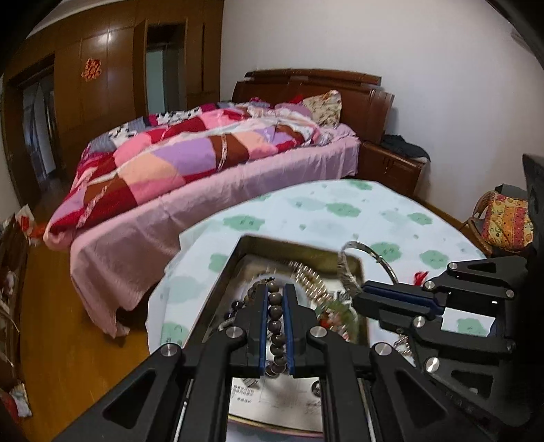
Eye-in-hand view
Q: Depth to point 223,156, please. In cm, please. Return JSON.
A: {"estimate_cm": 88.7}
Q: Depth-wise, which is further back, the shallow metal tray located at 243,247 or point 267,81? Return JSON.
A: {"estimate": "point 267,81"}
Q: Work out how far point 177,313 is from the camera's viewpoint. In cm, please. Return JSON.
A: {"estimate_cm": 20.4}
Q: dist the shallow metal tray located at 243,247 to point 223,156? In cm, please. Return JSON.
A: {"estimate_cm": 72.0}
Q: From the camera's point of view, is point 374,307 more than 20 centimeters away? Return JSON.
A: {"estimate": false}
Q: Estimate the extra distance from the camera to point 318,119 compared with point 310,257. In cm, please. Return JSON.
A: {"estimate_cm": 131.1}
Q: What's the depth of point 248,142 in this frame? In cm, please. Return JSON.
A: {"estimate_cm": 101.2}
